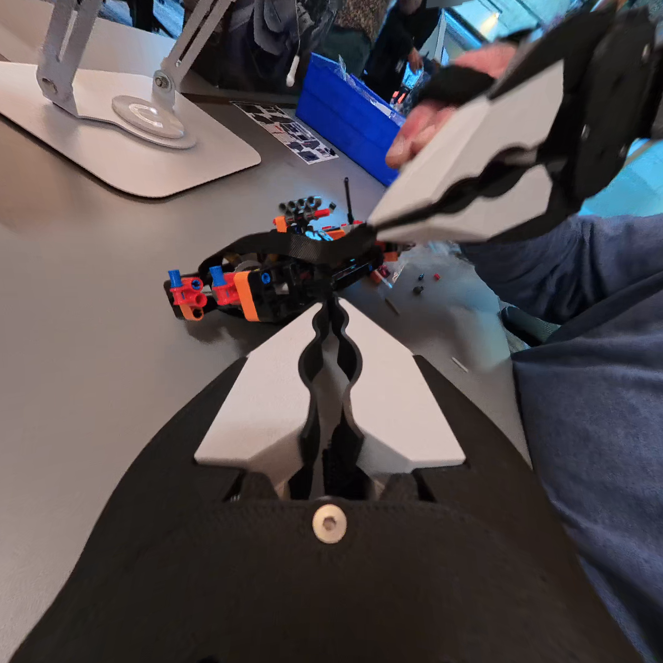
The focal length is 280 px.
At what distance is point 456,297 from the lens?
1.474ft

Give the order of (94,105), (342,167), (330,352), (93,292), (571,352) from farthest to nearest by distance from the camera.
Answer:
1. (342,167)
2. (571,352)
3. (94,105)
4. (330,352)
5. (93,292)

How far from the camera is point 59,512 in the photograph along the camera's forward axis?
4.25 inches

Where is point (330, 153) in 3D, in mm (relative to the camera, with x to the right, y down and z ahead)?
(-2, -356, 556)

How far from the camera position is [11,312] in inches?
5.41

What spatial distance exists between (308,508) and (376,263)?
154mm

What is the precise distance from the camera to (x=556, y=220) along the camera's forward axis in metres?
0.157

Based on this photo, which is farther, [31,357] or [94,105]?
[94,105]

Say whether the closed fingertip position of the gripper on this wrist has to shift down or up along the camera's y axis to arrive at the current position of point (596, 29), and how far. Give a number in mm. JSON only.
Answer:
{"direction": "up", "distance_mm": 111}

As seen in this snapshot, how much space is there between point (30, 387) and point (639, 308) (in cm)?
48.5

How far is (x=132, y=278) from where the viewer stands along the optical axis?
0.181 m

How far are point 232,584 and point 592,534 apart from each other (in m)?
0.301

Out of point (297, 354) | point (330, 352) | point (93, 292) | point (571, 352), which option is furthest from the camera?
point (571, 352)

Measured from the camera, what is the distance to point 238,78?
481 millimetres

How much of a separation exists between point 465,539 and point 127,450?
145 mm

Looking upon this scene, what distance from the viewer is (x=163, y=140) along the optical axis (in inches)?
10.85

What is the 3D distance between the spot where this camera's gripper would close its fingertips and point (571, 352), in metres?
0.335

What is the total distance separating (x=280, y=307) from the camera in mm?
138

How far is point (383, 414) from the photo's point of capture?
7.4 centimetres

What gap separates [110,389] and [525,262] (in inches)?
15.83

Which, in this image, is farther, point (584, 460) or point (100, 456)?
point (584, 460)

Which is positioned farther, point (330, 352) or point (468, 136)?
point (330, 352)

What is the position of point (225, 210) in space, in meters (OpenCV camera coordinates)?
(-0.104, -0.119, 0.275)

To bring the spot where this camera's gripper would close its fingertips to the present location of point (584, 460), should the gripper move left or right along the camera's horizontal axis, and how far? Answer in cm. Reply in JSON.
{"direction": "right", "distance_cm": 22.7}

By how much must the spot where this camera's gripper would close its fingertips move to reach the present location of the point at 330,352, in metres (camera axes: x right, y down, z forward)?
(-0.001, 0.033, 0.082)

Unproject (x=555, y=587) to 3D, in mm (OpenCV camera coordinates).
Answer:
(36, 41, 45)
